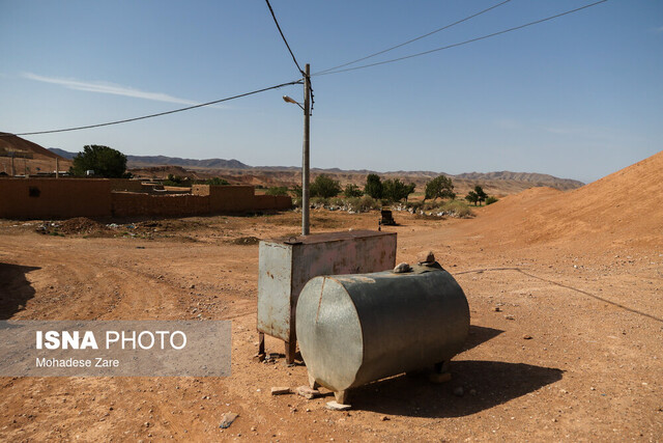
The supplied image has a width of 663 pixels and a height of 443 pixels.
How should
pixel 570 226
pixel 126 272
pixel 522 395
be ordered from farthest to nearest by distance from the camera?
pixel 570 226 > pixel 126 272 > pixel 522 395

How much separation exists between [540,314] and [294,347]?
4671 millimetres

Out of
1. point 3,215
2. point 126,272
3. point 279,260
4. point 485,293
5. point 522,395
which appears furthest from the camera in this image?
point 3,215

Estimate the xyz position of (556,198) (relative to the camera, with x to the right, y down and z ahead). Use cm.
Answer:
(1316, -133, 2506)

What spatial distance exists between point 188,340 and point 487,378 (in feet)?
15.8

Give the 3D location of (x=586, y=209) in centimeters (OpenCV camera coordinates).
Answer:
(1104, -54, 1855)

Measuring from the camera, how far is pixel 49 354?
6762mm

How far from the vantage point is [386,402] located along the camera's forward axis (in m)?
5.03

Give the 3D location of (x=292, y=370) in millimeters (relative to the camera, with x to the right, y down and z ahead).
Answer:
(-555, 2129, 6125)

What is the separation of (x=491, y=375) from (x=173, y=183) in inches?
1882

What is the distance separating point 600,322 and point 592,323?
144 mm

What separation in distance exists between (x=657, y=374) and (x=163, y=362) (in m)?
6.66

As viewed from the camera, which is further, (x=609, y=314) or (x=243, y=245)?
(x=243, y=245)

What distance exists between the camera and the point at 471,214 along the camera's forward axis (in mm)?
33375

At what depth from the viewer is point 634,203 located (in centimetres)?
1638

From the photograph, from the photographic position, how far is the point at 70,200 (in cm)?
2216

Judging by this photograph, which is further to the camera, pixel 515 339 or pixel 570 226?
pixel 570 226

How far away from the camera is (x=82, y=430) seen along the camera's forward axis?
4695 millimetres

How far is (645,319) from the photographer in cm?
725

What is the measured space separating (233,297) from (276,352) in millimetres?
3647

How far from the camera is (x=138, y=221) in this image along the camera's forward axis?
23062 millimetres

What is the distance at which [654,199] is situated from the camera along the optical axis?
1593cm

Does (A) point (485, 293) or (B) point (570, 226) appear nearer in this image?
(A) point (485, 293)
